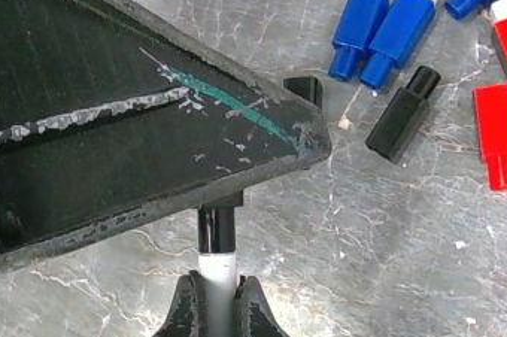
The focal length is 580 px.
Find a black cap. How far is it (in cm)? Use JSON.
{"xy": [397, 127], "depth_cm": 19.7}
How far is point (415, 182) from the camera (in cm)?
20.6
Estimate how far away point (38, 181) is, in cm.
11.4
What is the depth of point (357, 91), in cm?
21.7
